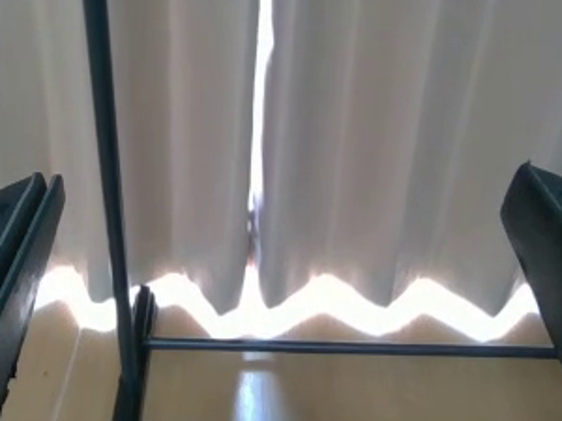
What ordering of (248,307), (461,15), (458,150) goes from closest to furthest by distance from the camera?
(461,15) → (458,150) → (248,307)

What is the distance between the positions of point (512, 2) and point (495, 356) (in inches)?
21.24

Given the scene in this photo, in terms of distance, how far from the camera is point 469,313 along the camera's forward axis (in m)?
1.029

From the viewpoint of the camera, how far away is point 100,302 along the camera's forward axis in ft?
3.240

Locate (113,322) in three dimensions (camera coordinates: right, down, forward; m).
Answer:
(-0.273, 0.182, 0.972)

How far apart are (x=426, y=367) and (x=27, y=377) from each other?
0.611 metres

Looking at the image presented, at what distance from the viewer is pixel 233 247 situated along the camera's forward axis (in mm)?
936

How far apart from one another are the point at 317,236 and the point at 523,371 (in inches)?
15.05

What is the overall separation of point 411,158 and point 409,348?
1.042ft

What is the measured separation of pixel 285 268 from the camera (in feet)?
3.202

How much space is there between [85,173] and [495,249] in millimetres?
628

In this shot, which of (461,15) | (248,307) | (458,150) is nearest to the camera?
(461,15)

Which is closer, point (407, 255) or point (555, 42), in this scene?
point (555, 42)

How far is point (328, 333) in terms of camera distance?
3.263 feet

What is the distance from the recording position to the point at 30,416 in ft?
2.749

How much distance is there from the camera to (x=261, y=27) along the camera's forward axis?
746 mm

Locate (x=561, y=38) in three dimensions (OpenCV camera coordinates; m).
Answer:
(0.338, -0.209, 0.766)

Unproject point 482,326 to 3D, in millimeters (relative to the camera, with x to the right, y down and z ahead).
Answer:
(328, 191, 1023)

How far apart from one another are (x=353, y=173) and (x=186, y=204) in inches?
9.98

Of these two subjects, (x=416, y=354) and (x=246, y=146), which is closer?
(x=246, y=146)

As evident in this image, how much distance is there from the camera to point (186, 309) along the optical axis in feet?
3.338

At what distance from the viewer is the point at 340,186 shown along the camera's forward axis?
2.969 feet

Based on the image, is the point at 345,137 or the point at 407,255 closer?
the point at 345,137
